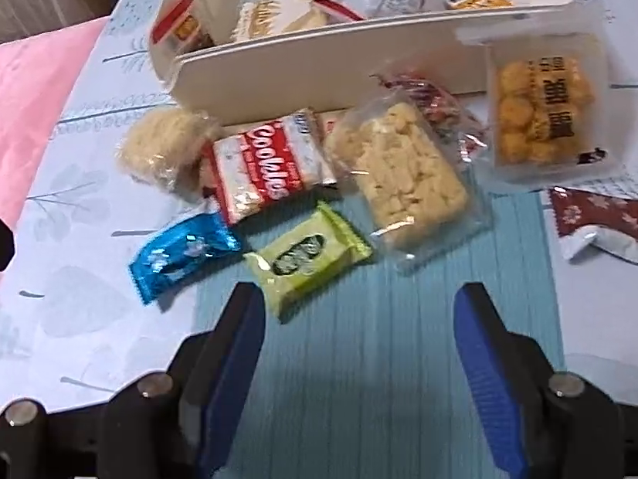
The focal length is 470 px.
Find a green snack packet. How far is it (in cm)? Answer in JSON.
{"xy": [311, 253], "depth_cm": 29.2}
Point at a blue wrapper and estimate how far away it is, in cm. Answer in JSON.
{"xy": [200, 239], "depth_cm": 30.4}
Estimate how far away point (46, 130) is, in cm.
61.2
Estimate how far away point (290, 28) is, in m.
0.394
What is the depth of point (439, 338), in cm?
26.9
